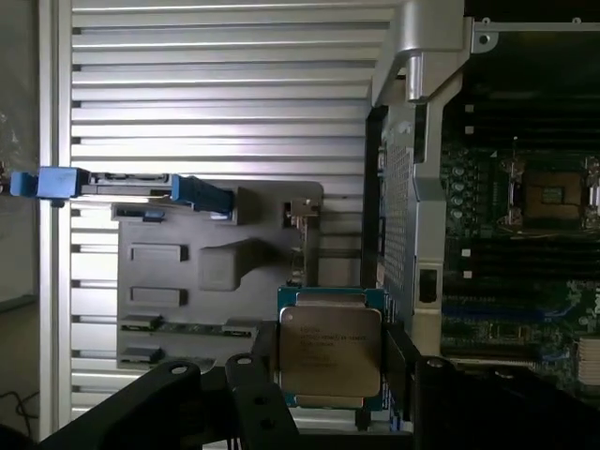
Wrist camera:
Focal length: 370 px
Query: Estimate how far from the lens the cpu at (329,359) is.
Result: 141 millimeters
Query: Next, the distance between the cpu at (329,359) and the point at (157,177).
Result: 168 millimeters
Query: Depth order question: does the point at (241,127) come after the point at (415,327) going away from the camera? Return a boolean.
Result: True
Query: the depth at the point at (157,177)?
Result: 242 millimeters
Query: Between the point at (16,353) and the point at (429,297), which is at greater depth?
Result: The point at (16,353)
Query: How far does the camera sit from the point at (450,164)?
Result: 361 millimeters
